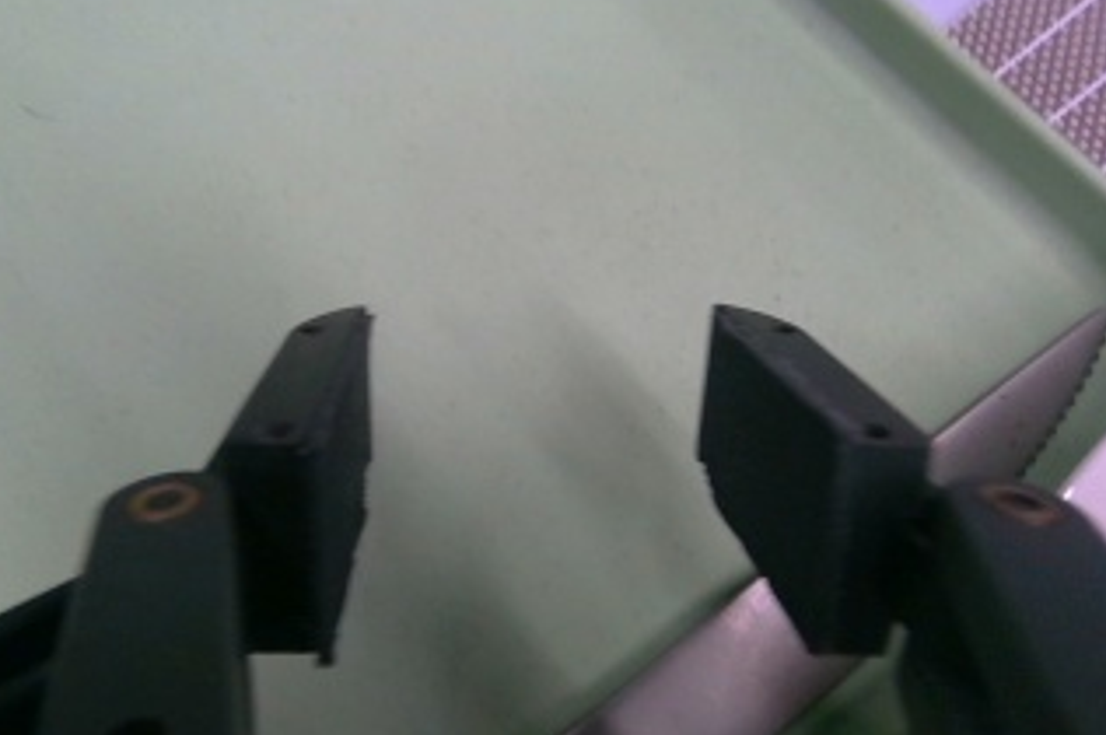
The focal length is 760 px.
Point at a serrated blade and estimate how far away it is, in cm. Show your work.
Position in the image: (1027, 386)
Endpoints: (1011, 378), (1053, 430)
Apparent span = √((1053 − 1011)² + (430 − 378)²) = 67 px
Real span ≈ 1.1 cm
Depth = focal length × real span / apparent span = 760 × 1.1 / 67 = 12.5 cm
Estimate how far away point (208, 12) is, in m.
0.165
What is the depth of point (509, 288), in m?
0.147
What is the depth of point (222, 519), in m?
0.065
